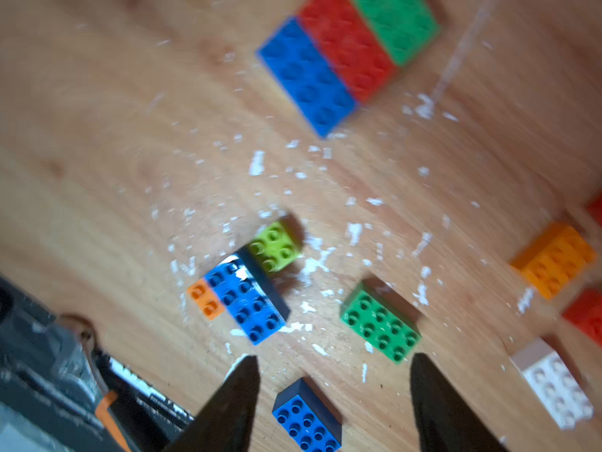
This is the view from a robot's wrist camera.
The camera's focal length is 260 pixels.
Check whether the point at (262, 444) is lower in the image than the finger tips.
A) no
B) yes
B) yes
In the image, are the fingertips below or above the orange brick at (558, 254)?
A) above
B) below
B) below
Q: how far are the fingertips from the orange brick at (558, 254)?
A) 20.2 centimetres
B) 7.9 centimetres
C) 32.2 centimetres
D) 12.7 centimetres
A) 20.2 centimetres
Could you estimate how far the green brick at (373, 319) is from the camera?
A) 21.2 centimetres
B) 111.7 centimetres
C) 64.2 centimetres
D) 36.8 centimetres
A) 21.2 centimetres
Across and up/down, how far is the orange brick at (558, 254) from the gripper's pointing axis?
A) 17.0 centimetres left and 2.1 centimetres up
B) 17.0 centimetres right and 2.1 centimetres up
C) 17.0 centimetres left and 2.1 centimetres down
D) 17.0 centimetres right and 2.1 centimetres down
D) 17.0 centimetres right and 2.1 centimetres down
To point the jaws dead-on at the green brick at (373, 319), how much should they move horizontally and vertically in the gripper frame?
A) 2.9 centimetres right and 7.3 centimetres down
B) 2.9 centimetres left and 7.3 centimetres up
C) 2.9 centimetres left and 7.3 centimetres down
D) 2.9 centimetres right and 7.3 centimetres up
A) 2.9 centimetres right and 7.3 centimetres down
